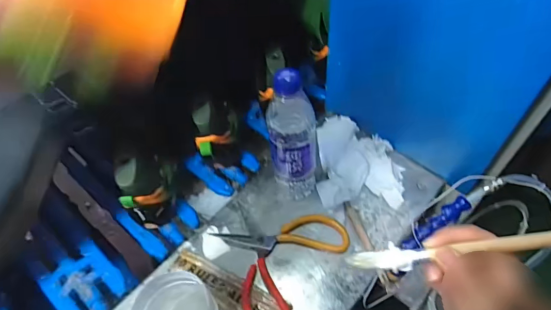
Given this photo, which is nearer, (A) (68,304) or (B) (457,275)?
(B) (457,275)

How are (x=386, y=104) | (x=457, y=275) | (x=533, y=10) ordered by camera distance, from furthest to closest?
(x=386, y=104), (x=533, y=10), (x=457, y=275)

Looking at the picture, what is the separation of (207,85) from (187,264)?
0.274m

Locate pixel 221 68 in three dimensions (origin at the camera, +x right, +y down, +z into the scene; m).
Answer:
(-0.089, -0.142, 0.629)

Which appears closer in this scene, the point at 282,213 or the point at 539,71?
the point at 539,71

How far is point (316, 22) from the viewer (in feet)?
2.100

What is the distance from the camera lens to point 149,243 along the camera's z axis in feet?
2.070

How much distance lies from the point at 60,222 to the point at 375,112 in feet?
1.819

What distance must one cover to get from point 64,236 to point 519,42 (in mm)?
692

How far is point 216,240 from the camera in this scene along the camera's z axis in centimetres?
57.0

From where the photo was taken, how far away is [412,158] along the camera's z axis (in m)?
0.638

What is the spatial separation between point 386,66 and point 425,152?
15.5cm

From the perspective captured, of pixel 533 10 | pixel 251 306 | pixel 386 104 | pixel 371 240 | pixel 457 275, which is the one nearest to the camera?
pixel 457 275

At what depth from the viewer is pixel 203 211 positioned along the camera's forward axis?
2.429 feet

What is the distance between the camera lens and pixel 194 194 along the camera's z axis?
2.488 ft

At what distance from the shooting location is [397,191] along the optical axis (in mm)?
605

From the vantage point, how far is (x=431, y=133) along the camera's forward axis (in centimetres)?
58.6

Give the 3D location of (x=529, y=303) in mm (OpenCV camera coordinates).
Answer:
(187, 110, 280)

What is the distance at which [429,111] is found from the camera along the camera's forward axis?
0.565 metres

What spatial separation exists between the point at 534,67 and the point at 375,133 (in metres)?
0.298

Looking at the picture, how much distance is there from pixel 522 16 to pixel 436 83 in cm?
15.7

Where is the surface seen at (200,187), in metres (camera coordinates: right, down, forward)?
(-0.148, 0.064, 0.765)

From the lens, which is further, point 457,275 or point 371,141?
point 371,141
